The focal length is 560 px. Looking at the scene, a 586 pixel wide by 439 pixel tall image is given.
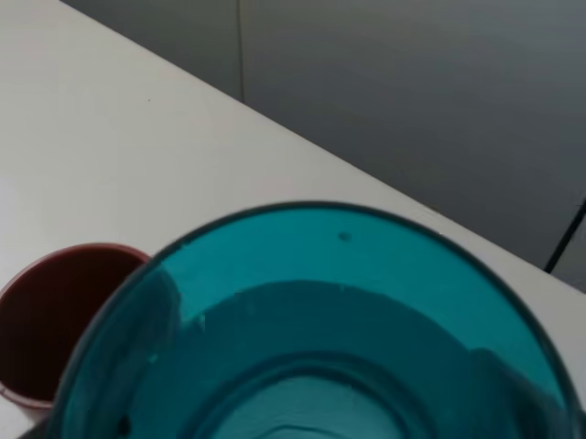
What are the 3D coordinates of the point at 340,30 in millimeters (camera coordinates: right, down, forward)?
(40, -169, 496)

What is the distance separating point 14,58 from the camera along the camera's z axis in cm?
49.7

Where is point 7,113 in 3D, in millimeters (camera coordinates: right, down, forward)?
(-231, -86, 454)

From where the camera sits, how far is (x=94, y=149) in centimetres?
43.0

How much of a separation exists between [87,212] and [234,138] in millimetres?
123

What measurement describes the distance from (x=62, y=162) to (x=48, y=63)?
0.407ft

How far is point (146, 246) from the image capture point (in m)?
0.374

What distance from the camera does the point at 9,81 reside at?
478 millimetres

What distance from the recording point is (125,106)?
45.9cm

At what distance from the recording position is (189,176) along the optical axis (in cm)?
41.3

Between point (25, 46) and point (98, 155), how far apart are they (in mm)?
165

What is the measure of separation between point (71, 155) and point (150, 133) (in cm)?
6.0

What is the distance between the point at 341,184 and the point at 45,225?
0.209 meters

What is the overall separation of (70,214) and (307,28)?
0.886 feet

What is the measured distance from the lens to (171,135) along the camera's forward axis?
0.438 meters

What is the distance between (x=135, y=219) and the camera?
0.388 meters

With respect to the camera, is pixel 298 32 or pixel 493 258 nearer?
pixel 493 258

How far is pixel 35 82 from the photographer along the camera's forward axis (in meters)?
0.477

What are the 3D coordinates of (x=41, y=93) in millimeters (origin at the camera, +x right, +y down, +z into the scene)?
(-211, -106, 469)

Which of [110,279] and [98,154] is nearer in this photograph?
[110,279]
